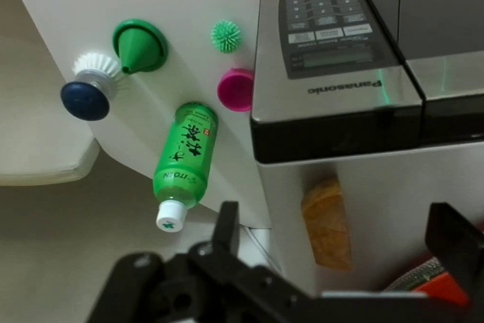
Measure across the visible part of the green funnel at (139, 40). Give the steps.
Physical span ≈ 6.4 cm
Endpoints: (136, 19), (144, 71)
Span in pixels = √((144 - 136)² + (71 - 19)²) = 53 px
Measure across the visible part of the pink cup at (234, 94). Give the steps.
Physical span ≈ 6.0 cm
Endpoints: (233, 110), (236, 68)
Span in pixels = √((236 - 233)² + (110 - 68)²) = 42 px
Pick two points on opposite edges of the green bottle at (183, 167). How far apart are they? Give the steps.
Physical span ≈ 6.3 cm
Endpoints: (159, 161), (208, 173)
Span in pixels = √((208 - 159)² + (173 - 161)²) = 50 px
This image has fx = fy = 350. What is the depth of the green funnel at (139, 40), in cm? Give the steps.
Distance = focal length · physical span / span in pixels = 350 · 6.4 / 53 = 42.3 cm
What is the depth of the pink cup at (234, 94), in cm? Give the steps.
Distance = focal length · physical span / span in pixels = 350 · 6.0 / 42 = 50.0 cm
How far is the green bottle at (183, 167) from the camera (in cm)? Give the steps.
Distance = focal length · physical span / span in pixels = 350 · 6.3 / 50 = 44.1 cm
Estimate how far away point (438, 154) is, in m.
0.190
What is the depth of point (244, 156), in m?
0.607
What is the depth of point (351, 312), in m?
0.089
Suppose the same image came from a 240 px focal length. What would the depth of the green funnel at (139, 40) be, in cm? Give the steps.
Distance = focal length · physical span / span in pixels = 240 · 6.4 / 53 = 29.0 cm
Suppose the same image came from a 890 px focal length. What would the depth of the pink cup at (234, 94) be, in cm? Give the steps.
Distance = focal length · physical span / span in pixels = 890 · 6.0 / 42 = 127.1 cm
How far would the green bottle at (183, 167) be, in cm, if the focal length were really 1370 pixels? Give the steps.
Distance = focal length · physical span / span in pixels = 1370 · 6.3 / 50 = 172.6 cm
